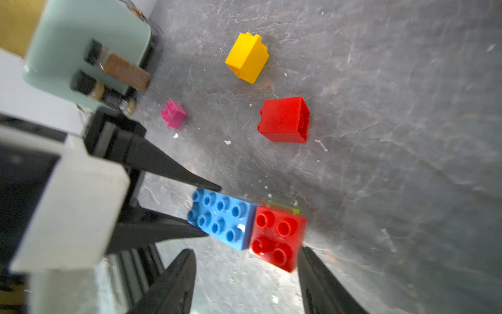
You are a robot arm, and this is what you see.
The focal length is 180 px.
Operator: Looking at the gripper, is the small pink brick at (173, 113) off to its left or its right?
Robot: Left, as far as I can tell.
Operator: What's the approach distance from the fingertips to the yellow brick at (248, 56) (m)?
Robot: 0.168 meters in the pointing direction.
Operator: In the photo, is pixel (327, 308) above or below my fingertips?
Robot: In the photo, pixel (327, 308) is below the fingertips.
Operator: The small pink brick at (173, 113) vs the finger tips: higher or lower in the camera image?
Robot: The small pink brick at (173, 113) is higher in the camera image.
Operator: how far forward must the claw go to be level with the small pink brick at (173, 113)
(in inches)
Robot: Estimated 8.6 inches.
